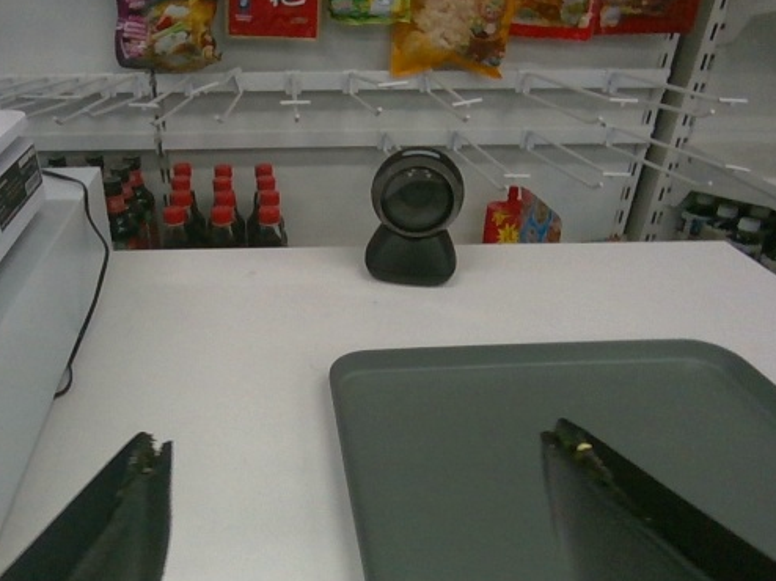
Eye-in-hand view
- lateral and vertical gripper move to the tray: right 0.089 m, down 0.245 m
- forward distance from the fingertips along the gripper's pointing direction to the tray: 0.154 m
